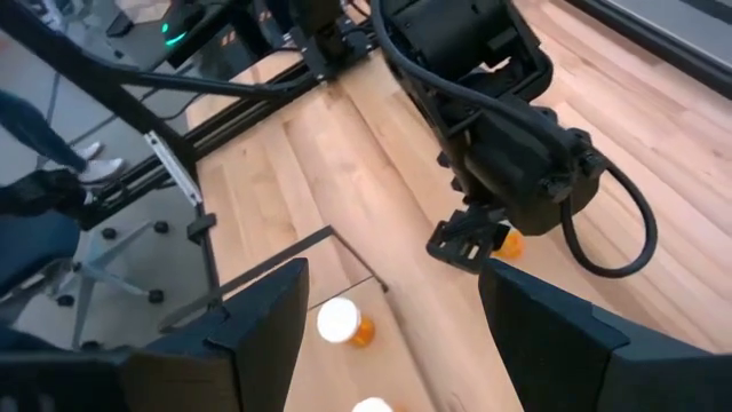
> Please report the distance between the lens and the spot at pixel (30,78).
338.8 cm
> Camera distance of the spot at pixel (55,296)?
183.6 cm
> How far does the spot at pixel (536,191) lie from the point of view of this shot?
21.5 cm
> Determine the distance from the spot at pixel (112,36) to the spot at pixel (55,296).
148.6 cm
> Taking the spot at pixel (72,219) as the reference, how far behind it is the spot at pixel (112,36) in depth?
28.6 cm
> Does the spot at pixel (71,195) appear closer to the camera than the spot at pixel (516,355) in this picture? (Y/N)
N
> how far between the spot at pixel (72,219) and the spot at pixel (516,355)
90.3 cm
